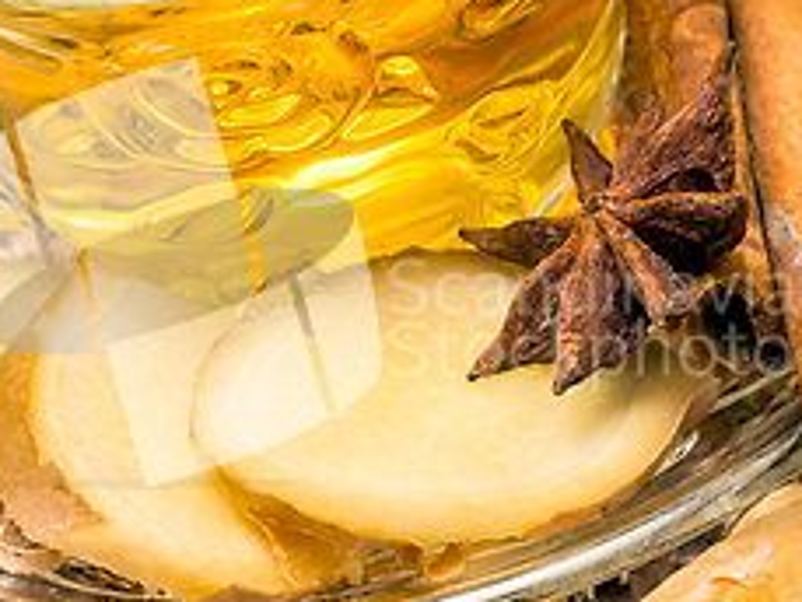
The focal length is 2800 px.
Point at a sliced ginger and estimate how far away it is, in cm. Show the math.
Pixel: (422, 411)
Edges: (197, 386), (674, 439)
Span in pixels = sqrt((674 - 197)^2 + (439 - 386)^2) = 480 px
True span: about 4.0 cm
Depth = focal length * true span / span in pixels = 2800 * 4.0 / 480 = 23.3 cm
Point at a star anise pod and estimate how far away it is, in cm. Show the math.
Pixel: (621, 239)
Edges: (488, 376), (733, 82)
Span in pixels = sqrt((733 - 488)^2 + (376 - 82)^2) = 383 px
True span: about 3.2 cm
Depth = focal length * true span / span in pixels = 2800 * 3.2 / 383 = 23.4 cm
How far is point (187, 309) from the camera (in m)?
0.250
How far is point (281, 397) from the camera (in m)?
0.236
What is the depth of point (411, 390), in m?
0.237
